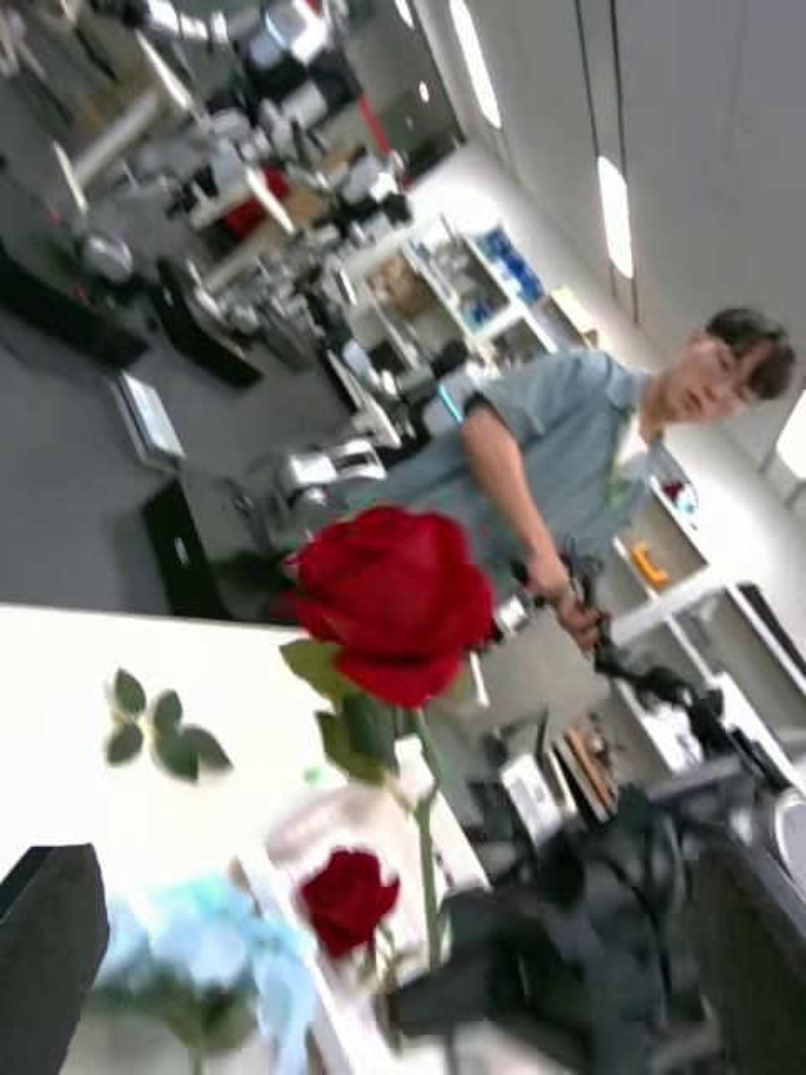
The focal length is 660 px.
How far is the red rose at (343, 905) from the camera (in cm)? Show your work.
Real size ~ 8.4 cm
Edge pixels: (316, 933), (380, 869)
Size in the image = sqrt((380 - 316)**2 + (933 - 869)**2) = 91 px
Depth = focal length * real size / size in the image = 660 * 8.4 / 91 = 60.9 cm
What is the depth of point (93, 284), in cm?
249.8
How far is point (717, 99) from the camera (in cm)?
341.1
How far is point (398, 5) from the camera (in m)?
5.55
